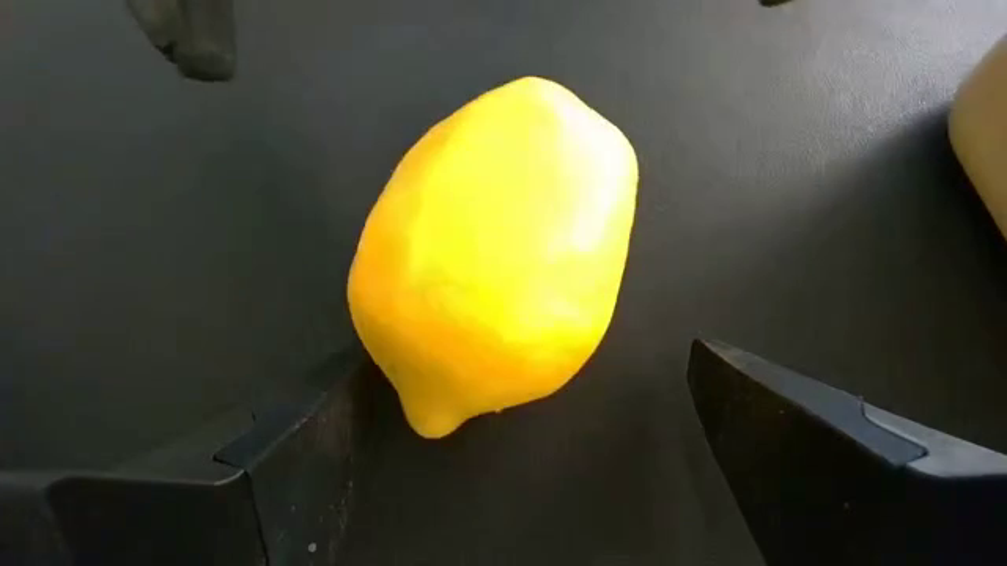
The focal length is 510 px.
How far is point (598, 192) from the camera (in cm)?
8.5
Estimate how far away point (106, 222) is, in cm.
13.4
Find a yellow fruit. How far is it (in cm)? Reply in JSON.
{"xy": [491, 258], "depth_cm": 7.8}
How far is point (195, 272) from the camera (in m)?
0.130
